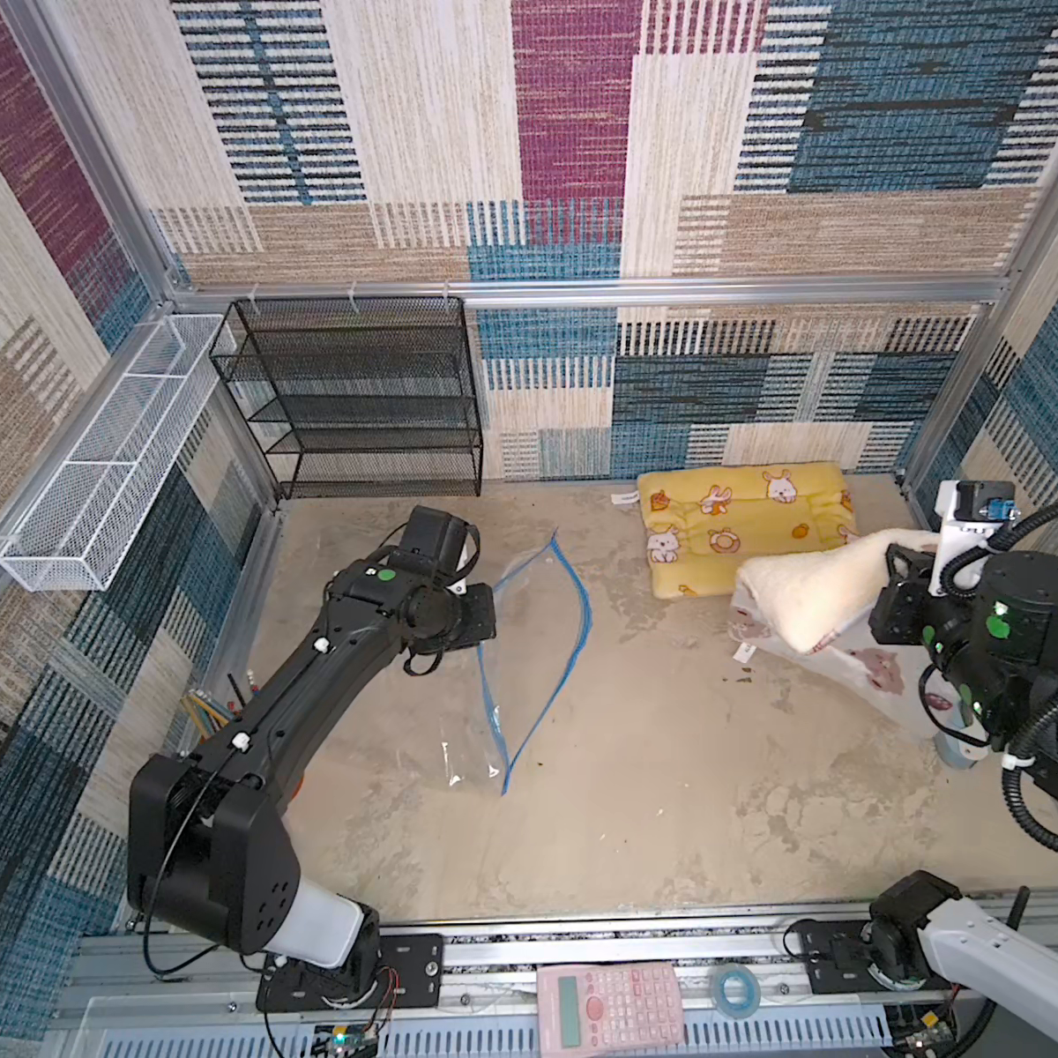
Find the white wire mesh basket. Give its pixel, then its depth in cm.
(83, 528), 71.8 cm
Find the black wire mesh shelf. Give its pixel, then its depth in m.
(346, 398), 1.108 m
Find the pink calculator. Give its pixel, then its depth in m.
(581, 1009), 0.715 m
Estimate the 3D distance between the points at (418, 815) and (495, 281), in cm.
73.9
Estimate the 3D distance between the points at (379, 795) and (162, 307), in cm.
73.0
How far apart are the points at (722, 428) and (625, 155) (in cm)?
49.5
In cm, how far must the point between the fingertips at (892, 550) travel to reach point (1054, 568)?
20.0
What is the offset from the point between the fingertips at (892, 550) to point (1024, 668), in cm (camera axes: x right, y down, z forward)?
-1.2, 7.5, -19.8
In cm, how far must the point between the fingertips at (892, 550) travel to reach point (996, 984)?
37.9
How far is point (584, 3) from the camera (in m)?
0.703
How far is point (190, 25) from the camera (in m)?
0.716
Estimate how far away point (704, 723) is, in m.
0.941
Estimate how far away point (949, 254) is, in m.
0.939
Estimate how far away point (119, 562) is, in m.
0.691
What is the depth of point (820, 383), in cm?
111.4
